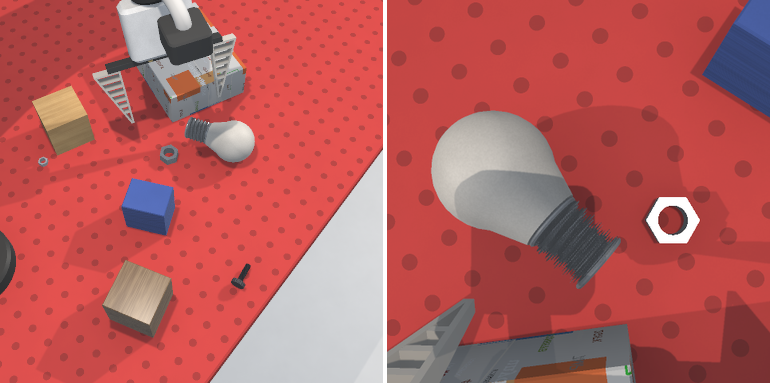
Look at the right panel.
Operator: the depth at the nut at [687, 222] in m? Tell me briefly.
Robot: Roughly 0.152 m.
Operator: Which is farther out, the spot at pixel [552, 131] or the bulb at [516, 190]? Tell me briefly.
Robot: The spot at pixel [552, 131].
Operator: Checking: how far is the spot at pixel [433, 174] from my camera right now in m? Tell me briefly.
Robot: Roughly 0.134 m from the viewpoint.
